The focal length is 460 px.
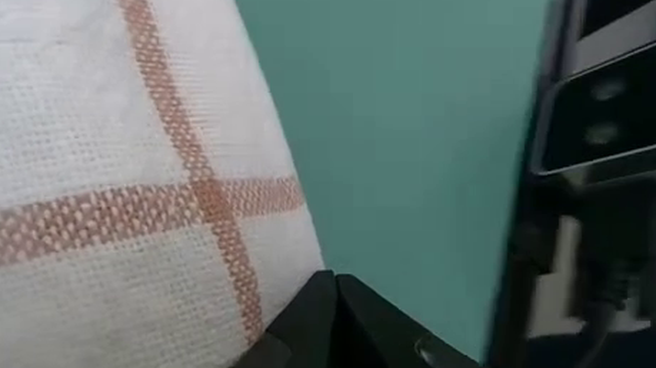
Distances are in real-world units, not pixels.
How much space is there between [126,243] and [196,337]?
2.2cm

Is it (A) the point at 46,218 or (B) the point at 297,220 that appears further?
(B) the point at 297,220

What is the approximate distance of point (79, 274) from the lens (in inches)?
3.01

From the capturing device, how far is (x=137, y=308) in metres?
0.081

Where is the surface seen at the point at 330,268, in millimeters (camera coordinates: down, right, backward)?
(20, 0, -110)

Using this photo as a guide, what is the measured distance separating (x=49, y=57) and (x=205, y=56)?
3.3 cm

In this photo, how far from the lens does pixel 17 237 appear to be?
0.240 feet

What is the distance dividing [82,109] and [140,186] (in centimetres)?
1.8

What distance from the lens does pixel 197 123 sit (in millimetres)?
99

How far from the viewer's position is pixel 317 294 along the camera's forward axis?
0.091 meters

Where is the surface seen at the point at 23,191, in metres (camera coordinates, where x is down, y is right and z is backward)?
(0.001, -0.052, -0.074)

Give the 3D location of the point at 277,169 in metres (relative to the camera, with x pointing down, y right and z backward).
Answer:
(-0.003, -0.012, -0.108)

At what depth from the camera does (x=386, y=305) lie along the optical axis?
86 millimetres

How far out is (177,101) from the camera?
0.319 feet

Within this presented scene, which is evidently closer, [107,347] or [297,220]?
[107,347]

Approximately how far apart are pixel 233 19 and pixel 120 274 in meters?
0.066

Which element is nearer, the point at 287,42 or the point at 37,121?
the point at 37,121

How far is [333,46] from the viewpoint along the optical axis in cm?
12.6

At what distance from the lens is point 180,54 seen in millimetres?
101
